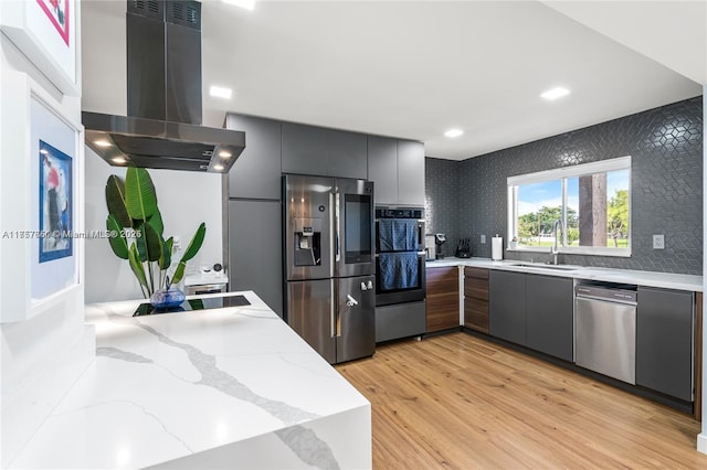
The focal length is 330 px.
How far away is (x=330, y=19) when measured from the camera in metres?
1.64

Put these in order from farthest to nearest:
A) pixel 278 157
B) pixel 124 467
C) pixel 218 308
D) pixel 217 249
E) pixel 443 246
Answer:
pixel 443 246 → pixel 217 249 → pixel 278 157 → pixel 218 308 → pixel 124 467

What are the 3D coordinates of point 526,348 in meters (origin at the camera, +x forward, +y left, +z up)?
(3.34, -1.74, -1.14)

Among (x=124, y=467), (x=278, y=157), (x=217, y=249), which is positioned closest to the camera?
(x=124, y=467)

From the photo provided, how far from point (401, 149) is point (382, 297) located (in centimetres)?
167

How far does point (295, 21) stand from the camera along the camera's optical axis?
65.1 inches

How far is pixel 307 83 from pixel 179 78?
1010mm

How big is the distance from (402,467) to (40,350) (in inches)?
67.7

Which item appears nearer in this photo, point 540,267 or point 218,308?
point 218,308

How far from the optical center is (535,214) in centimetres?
400

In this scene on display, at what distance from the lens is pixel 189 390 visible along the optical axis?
84 centimetres

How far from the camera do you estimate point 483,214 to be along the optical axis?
4.60 metres

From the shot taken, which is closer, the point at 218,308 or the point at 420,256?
the point at 218,308

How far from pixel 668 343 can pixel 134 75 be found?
359 cm

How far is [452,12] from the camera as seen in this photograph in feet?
5.20

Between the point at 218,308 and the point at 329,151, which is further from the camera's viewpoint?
the point at 329,151

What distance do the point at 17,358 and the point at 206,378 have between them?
1.29 feet

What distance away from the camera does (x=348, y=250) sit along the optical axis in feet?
10.7

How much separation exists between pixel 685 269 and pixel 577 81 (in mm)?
1812

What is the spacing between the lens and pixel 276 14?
1602 millimetres

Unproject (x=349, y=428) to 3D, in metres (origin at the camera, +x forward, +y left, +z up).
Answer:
(0.73, 0.01, -0.42)

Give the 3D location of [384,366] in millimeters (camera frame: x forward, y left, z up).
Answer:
(3109, -295, -1238)

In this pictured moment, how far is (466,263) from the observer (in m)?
4.05
